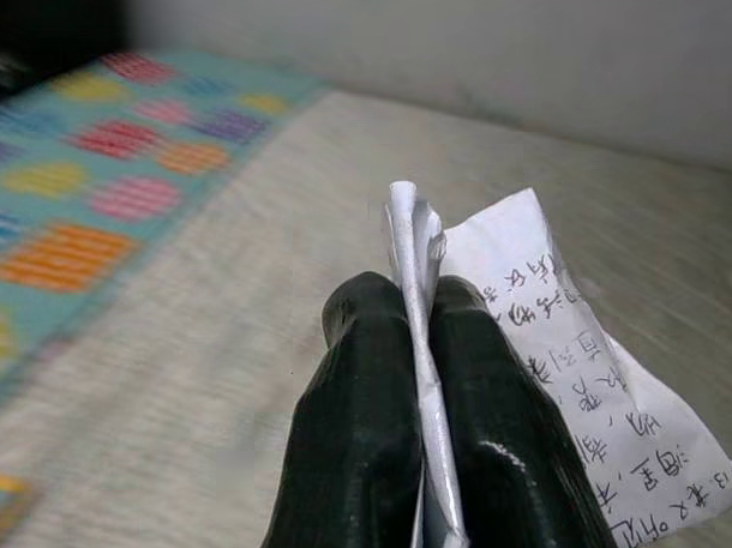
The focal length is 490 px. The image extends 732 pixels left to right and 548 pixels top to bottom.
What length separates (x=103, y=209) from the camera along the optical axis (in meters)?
0.74

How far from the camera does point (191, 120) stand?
39.94 inches

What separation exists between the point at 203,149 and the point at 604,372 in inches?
36.70

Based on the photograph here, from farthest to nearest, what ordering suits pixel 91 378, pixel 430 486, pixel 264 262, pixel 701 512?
1. pixel 264 262
2. pixel 91 378
3. pixel 701 512
4. pixel 430 486

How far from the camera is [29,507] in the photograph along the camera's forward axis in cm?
39.1

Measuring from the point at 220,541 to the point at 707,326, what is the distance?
0.71m

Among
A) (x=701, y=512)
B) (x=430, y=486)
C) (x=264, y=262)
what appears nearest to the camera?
(x=430, y=486)

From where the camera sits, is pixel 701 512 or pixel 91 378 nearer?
pixel 701 512

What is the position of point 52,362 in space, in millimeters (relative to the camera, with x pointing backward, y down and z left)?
(-504, 92, 324)

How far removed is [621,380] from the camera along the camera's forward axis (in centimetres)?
10.8

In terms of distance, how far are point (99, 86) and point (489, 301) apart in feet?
3.94

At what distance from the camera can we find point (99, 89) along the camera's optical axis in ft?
3.48

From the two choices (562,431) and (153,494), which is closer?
(562,431)

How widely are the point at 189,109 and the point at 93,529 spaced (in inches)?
34.84

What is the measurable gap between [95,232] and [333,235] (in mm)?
338

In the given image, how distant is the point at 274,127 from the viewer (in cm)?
104.5

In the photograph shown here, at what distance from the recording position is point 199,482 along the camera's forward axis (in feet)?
1.39

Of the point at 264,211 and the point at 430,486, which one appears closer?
the point at 430,486

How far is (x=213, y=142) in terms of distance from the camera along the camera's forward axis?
955 millimetres

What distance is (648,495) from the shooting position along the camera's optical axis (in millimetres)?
99

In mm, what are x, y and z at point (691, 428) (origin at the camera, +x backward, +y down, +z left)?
(-104, 33, -70)

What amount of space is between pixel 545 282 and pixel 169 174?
2.738 feet

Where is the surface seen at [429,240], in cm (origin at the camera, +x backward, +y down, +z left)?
(-9.0, -0.6, -1.2)
